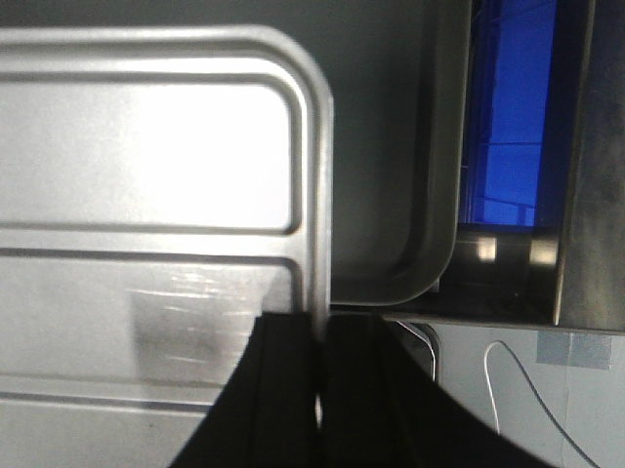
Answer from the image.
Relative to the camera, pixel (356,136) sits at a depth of 0.243 m.
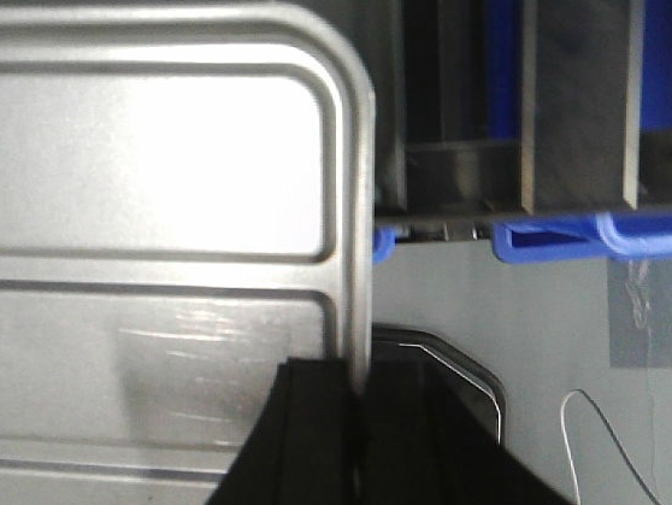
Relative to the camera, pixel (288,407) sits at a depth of 0.101 m.
